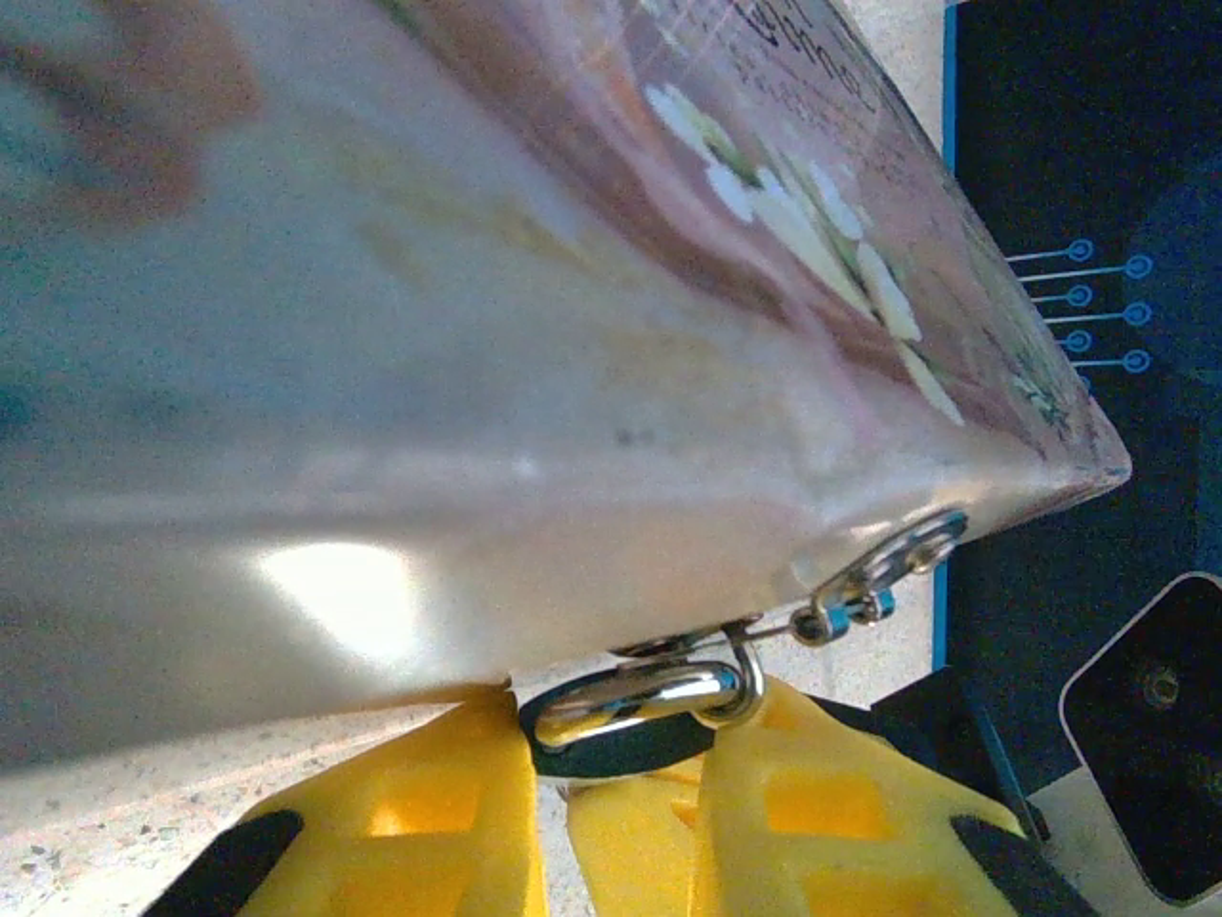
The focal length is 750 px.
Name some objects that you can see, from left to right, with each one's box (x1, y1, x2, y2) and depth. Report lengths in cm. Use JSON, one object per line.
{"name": "black mat", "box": [947, 0, 1222, 791], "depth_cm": 58.7}
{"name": "black and white device", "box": [1035, 573, 1222, 915], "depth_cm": 12.6}

